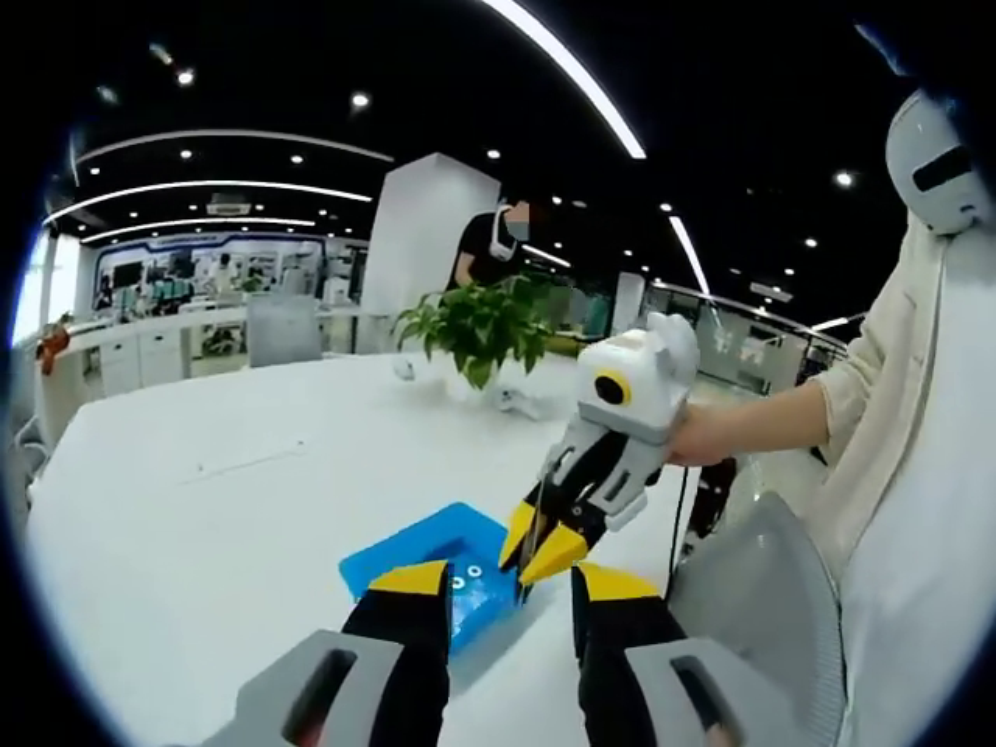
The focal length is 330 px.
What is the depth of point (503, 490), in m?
0.495
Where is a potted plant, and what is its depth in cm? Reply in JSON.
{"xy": [486, 326], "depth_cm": 69.8}
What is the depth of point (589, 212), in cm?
394.5
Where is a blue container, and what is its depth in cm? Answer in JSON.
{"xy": [458, 536], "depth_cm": 36.0}
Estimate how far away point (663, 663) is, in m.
0.047
